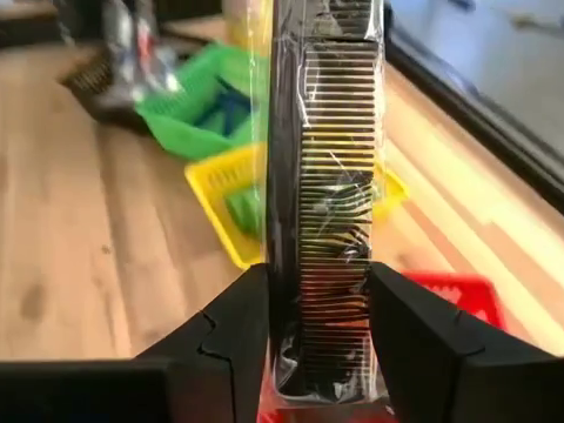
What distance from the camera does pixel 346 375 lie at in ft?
0.326

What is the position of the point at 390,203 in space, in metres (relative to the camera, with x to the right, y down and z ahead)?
(0.096, -0.007, 0.337)

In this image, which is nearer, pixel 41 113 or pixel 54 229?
pixel 54 229

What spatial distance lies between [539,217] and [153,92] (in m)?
0.420

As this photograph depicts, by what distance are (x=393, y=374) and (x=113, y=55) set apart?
1.655 feet

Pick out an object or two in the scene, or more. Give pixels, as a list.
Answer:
- clear-wrapped dark comb (323, 176)

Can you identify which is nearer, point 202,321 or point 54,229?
point 202,321

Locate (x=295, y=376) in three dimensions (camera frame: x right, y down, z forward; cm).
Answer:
(0.4, 4.3, 9.9)

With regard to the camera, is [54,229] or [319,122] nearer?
[319,122]

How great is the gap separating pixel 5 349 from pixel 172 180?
0.201m

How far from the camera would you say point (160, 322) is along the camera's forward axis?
0.304 meters

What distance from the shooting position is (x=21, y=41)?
57.9 cm

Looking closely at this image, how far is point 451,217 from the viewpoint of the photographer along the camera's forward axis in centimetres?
37.5

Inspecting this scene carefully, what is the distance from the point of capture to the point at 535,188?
41.2 centimetres

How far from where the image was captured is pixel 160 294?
12.55 inches

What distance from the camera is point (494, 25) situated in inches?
94.80

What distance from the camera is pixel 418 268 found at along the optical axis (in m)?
0.335

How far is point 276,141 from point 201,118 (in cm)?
38.4
